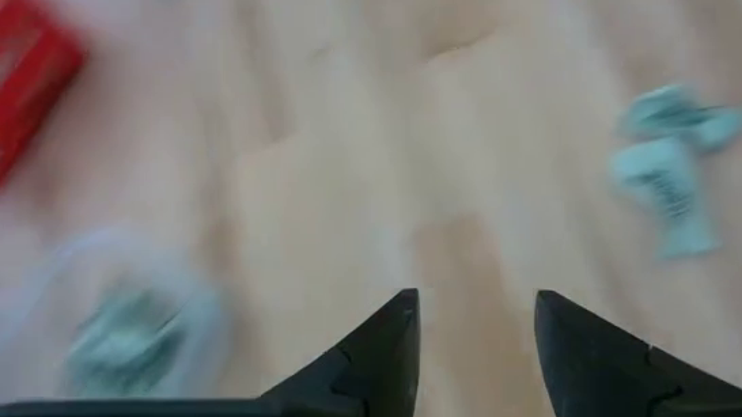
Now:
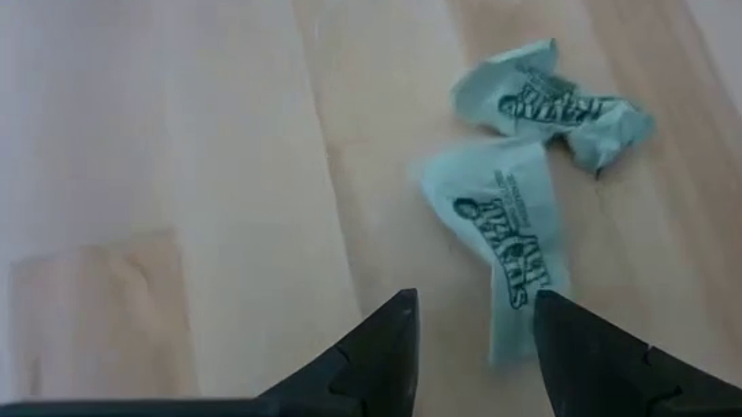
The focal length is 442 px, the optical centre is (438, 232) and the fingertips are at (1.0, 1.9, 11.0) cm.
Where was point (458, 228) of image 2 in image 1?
[640, 200]
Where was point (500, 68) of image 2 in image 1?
[647, 101]
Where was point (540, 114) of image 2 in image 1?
[673, 123]
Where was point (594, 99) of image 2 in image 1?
[706, 111]
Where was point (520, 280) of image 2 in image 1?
[682, 228]
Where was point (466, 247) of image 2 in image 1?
[647, 212]
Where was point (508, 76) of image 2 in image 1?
[652, 104]
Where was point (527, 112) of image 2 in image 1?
[665, 122]
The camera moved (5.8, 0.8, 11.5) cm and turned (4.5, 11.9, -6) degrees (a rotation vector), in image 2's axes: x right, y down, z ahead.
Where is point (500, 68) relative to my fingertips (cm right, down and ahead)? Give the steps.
Match in image 1: (647, 101)
Lens distortion: small
Without the rotation = (647, 101) rotated by (-4.5, -11.9, 6) degrees = (550, 162)
Shift in y = 162 − 68 = 94 px
Pixels from centre = 162 − 232 = -70 px
Depth = (focal length × move down − pixels from centre × move ahead) ÷ shift = (442 × 0.8 − (-70) × 11.5) ÷ 94 = (353.6 − (-805)) ÷ 94 = 1158.6 ÷ 94 = 12.3 cm
Right of the camera = (x − centre x) × depth ÷ focal length = (500 − 438) × 12.3 ÷ 442 = 1.7 cm
Down from the camera = (y − centre y) × depth ÷ focal length = (68 − 232) × 12.3 ÷ 442 = -4.6 cm
Offset = (right, down, depth) − fingertips = (1.7, -4.6, 12.3) − (1.0, 1.9, 11.0) = (0.7, -6.5, 1.3) cm
Would the fingertips close on that exact spot? no
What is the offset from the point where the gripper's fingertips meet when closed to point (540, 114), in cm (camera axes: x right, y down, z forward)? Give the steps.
Match in image 1: (673, 123)
Lens distortion: small
Without the rotation = (673, 123) rotated by (-4.5, -11.9, 6) degrees = (571, 185)
Shift in y = 185 − 114 = 71 px
Pixels from centre = 185 − 232 = -47 px
Depth = (focal length × move down − pixels from centre × move ahead) ÷ shift = (442 × 0.8 − (-47) × 11.5) ÷ 71 = (353.6 − (-540.5)) ÷ 71 = 894.1 ÷ 71 = 12.6 cm
Right of the camera = (x − centre x) × depth ÷ focal length = (540 − 438) × 12.6 ÷ 442 = 2.9 cm
Down from the camera = (y − centre y) × depth ÷ focal length = (114 − 232) × 12.6 ÷ 442 = -3.4 cm
Offset = (right, down, depth) − fingertips = (2.9, -3.4, 12.6) − (1.0, 1.9, 11.0) = (1.9, -5.3, 1.6) cm
Would the fingertips close on that exact spot? no
